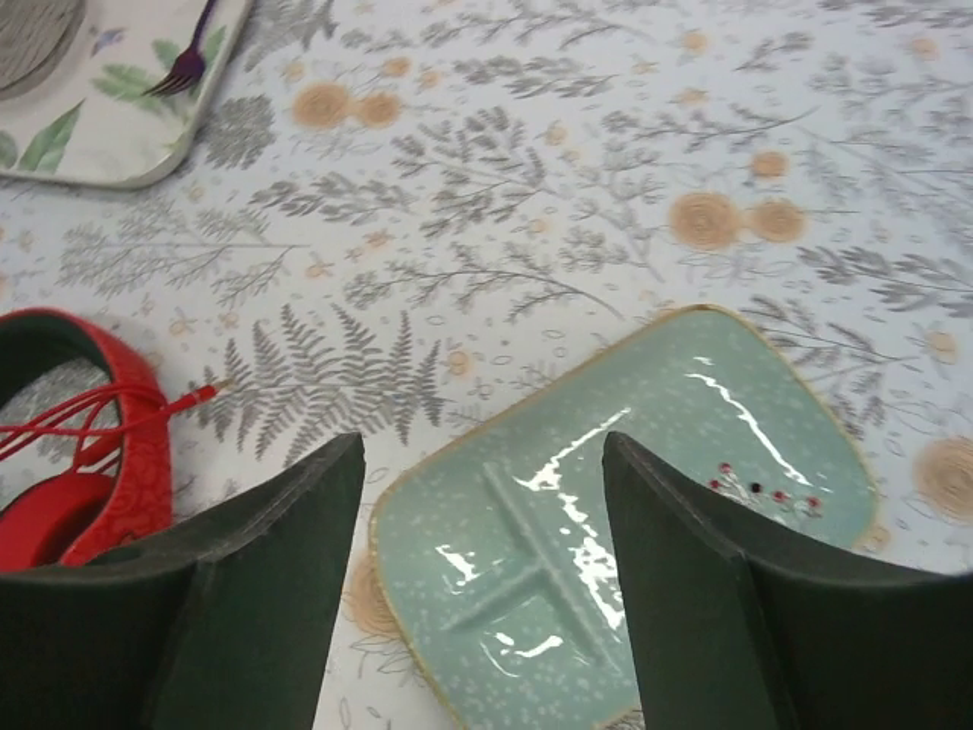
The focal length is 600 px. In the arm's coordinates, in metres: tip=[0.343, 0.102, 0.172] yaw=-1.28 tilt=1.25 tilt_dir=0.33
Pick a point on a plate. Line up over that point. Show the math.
Plate: at (491, 540)
Going straight down, the gripper lands at: (518, 525)
Gap right in the image ≈ -0.013 m
Gap up in the image ≈ -0.008 m
Image right, in the arm's axes = (cos(yaw), sin(yaw)) = (cos(-1.28), sin(-1.28)) = (0.287, -0.958)
Image up, in the arm's axes = (-sin(yaw), cos(yaw)) = (0.958, 0.287)
Move = gap right * image right + gap up * image up = -0.013 * (0.287, -0.958) + (-0.008) * (0.958, 0.287) = (-0.011, 0.010) m
Goal = tip + move = (0.343, 0.102) + (-0.011, 0.010) = (0.332, 0.112) m
Distance to move = sqrt((-0.011)^2 + 0.010^2) = 0.015 m
Lined up to begin with (within 0.02 m)? 0.015 < 0.02, so yes
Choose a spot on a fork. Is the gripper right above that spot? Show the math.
Fork: at (187, 69)
Going straight down, the gripper lands at: (518, 525)
Gap right in the image ≈ -0.229 m
Gap up in the image ≈ 0.315 m
Image right, in the arm's axes = (cos(yaw), sin(yaw)) = (cos(-1.28), sin(-1.28)) = (0.287, -0.958)
Image up, in the arm's axes = (-sin(yaw), cos(yaw)) = (0.958, 0.287)
Move = gap right * image right + gap up * image up = -0.229 * (0.287, -0.958) + 0.315 * (0.958, 0.287) = (0.236, 0.310) m
Goal = tip + move = (0.343, 0.102) + (0.236, 0.310) = (0.579, 0.412) m
Distance to move = sqrt(0.236^2 + 0.310^2) = 0.390 m
Lined up (within 0.02 m)? 0.390 >= 0.02, so no
